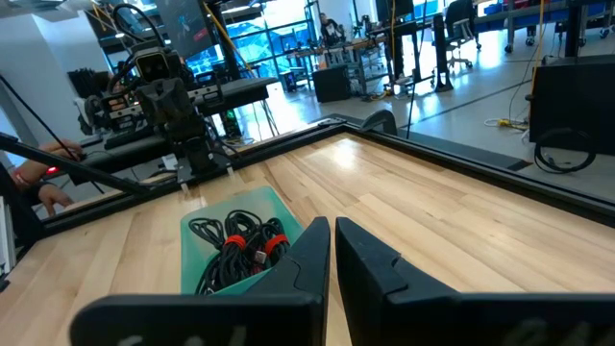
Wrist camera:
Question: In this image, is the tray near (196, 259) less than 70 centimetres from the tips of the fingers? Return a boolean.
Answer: true

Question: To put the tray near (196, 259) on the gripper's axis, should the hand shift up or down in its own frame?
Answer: down

